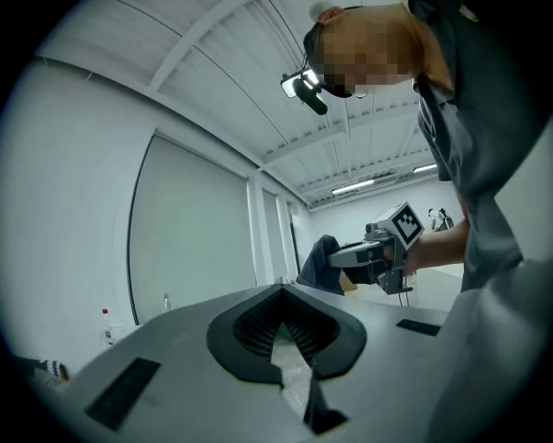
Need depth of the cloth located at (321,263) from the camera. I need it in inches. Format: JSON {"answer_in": 7.4}
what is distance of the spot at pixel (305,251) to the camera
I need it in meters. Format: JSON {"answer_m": 2.960}
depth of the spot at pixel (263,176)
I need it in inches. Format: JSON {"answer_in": 87.4}
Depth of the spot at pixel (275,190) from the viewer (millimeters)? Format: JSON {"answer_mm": 2548}
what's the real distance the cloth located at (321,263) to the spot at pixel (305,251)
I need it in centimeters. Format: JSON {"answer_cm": 290.6}
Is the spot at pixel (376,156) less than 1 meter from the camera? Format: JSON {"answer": false}
